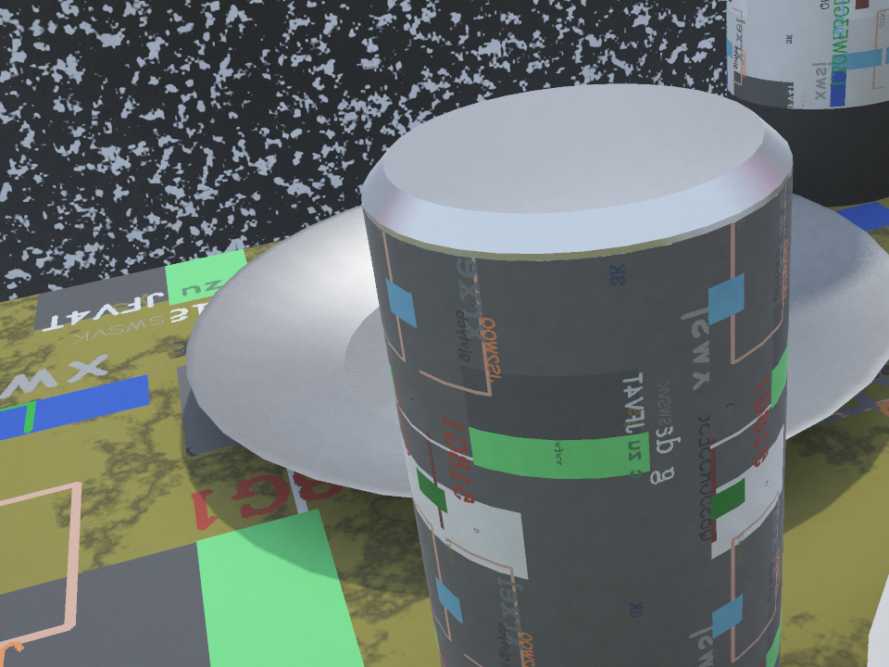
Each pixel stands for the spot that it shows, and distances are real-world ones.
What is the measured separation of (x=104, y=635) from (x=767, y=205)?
193mm

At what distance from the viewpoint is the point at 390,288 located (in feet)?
0.535

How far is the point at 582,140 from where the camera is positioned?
0.548 feet

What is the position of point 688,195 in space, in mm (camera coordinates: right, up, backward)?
(32, 18, -144)

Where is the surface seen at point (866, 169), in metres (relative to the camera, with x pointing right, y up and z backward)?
(0.164, 0.063, -0.423)

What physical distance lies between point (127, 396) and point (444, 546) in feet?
0.703

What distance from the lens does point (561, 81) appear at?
0.773m

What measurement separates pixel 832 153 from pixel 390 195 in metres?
0.308

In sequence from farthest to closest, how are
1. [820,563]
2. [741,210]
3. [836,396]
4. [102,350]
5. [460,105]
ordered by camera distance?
[460,105] > [102,350] > [836,396] > [820,563] > [741,210]

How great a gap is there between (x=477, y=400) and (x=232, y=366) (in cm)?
19.6

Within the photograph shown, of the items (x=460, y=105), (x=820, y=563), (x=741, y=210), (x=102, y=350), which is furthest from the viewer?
(x=460, y=105)

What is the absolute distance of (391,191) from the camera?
0.525 feet

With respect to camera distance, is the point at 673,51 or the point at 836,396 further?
the point at 673,51

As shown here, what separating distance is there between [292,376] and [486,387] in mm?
195

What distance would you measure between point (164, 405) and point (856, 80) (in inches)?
10.87

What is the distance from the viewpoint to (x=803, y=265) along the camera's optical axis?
359 millimetres

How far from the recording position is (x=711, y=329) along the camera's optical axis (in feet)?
0.494

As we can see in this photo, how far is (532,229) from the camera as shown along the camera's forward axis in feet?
0.470

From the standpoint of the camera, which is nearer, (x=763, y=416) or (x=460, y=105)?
(x=763, y=416)

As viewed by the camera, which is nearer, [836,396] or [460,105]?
[836,396]

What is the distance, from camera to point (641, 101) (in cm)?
18.0

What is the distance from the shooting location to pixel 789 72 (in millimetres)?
412

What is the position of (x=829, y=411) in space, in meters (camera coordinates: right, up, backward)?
(0.096, -0.019, -0.271)
